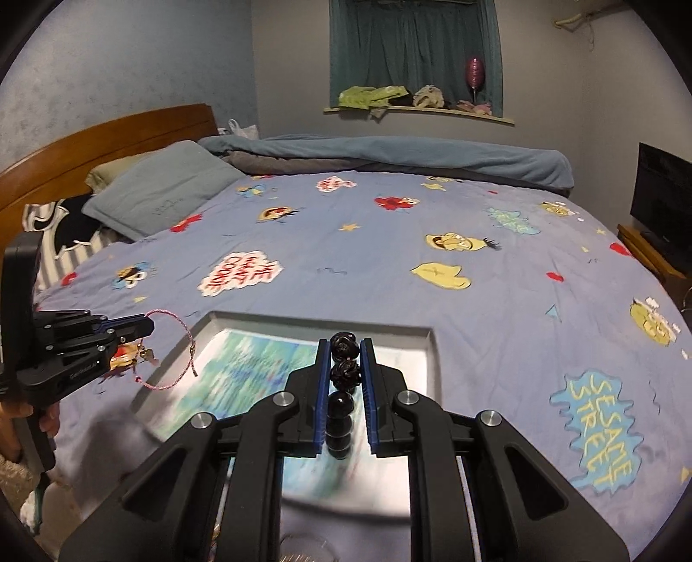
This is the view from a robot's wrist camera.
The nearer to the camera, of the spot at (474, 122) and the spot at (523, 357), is the spot at (523, 357).
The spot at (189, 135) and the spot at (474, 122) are 211 cm apart.
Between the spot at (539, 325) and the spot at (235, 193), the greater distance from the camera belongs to the spot at (235, 193).
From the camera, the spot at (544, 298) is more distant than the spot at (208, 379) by 6 cm.
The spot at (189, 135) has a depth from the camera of 128 cm.
